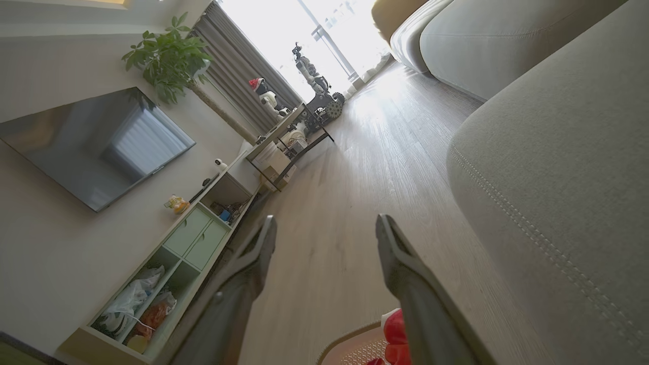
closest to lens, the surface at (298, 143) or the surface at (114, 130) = surface at (114, 130)
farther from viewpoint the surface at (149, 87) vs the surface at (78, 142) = surface at (149, 87)
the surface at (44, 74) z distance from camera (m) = 2.06
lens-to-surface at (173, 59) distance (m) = 3.15
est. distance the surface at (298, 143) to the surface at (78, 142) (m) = 1.96
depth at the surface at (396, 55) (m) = 2.45
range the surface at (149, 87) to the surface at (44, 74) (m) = 0.96
